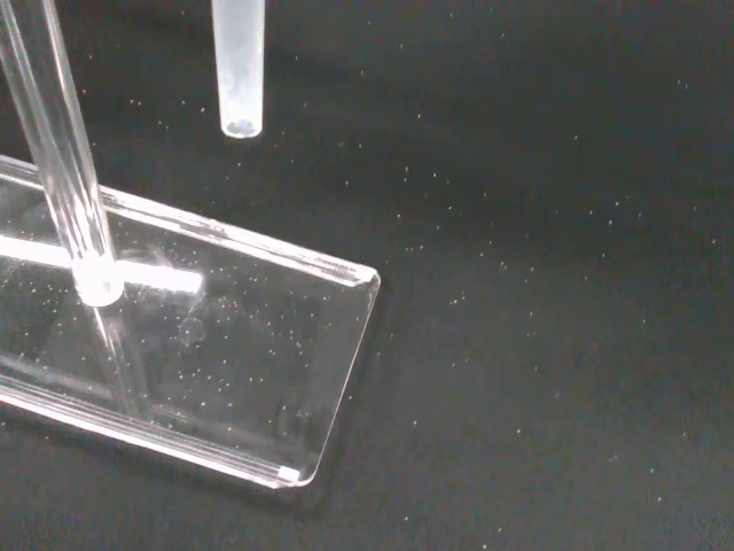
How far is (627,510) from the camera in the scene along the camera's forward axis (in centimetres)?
25.1

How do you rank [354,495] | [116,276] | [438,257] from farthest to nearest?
[438,257], [116,276], [354,495]

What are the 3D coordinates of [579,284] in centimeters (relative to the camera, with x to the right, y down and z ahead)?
(9.3, 0.3, 31.2)

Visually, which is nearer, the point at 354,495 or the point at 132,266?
the point at 354,495

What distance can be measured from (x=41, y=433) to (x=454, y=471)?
14.2 centimetres

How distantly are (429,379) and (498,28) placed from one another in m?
0.25

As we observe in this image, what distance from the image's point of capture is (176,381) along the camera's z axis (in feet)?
0.83

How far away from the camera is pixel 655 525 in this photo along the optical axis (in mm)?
250

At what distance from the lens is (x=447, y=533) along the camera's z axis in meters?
0.24

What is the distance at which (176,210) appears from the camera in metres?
0.30

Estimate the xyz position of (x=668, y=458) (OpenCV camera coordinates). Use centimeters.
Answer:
(11.2, 6.9, 26.6)

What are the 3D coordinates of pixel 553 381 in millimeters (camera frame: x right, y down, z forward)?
(73, 42, 279)

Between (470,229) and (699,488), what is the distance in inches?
5.49

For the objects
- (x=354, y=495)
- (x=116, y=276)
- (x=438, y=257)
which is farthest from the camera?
(x=438, y=257)

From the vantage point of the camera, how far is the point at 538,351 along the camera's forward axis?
0.29 metres

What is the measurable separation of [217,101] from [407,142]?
97 millimetres

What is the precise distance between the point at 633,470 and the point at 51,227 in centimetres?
24.6

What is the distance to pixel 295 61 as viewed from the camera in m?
0.38

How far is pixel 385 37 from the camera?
0.40 m

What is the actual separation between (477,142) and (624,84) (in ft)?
0.36

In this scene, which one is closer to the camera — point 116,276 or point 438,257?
point 116,276

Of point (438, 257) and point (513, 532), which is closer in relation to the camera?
point (513, 532)

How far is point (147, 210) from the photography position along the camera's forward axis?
11.83 inches
